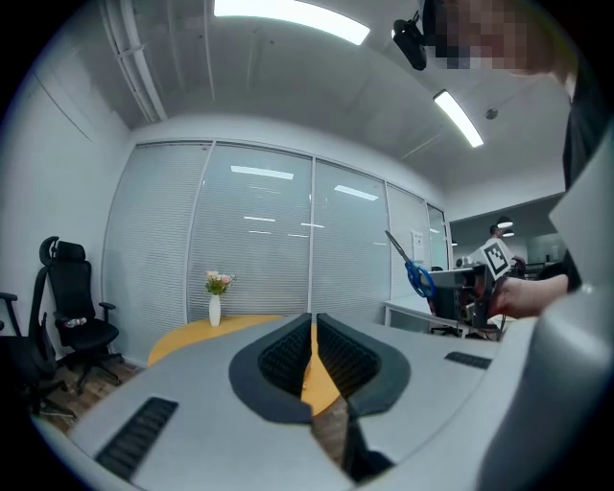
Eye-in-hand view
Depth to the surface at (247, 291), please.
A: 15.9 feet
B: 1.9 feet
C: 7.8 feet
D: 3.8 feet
D

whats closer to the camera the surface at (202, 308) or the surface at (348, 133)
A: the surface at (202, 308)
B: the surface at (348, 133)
A

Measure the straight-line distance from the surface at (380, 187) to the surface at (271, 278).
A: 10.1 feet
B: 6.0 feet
B

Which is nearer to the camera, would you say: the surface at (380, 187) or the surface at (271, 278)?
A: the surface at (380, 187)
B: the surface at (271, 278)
B

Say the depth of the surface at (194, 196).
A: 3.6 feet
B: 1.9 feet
A

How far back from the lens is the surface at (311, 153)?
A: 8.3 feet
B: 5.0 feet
B

